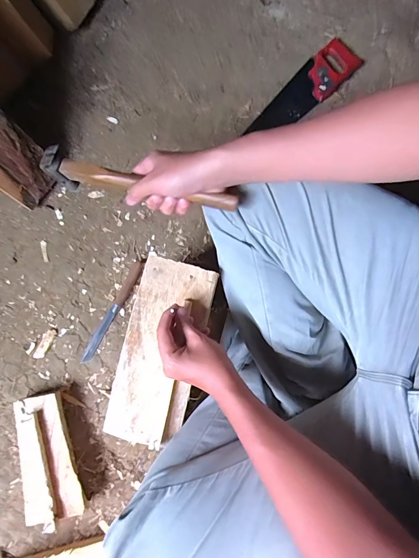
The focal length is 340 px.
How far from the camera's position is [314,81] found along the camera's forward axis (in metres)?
0.732

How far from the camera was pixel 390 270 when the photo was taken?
0.409 m

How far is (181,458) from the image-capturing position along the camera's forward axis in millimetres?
439

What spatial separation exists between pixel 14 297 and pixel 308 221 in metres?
0.576

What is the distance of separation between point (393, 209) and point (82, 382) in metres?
0.579

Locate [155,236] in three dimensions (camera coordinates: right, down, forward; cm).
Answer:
(-10.9, -8.5, 69.0)

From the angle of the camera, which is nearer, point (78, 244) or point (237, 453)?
point (237, 453)

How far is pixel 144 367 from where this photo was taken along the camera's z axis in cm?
51.3

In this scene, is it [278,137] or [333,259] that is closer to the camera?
[278,137]

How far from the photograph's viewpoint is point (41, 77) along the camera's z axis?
72.8cm

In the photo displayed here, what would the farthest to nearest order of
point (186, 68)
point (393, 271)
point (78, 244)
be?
point (186, 68), point (78, 244), point (393, 271)

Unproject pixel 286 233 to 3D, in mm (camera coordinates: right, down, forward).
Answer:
(100, -59, 444)

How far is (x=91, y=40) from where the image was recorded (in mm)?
813

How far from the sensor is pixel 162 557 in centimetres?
36.5

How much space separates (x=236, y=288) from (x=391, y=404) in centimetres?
24.7

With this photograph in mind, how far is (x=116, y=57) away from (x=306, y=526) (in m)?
0.946

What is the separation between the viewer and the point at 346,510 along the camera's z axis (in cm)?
31.0

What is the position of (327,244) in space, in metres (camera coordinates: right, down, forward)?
(0.148, -0.043, 0.428)

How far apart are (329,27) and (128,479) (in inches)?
40.99

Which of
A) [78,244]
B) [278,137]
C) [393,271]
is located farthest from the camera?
[78,244]

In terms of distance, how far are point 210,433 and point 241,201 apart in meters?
0.314

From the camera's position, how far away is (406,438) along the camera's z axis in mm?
363
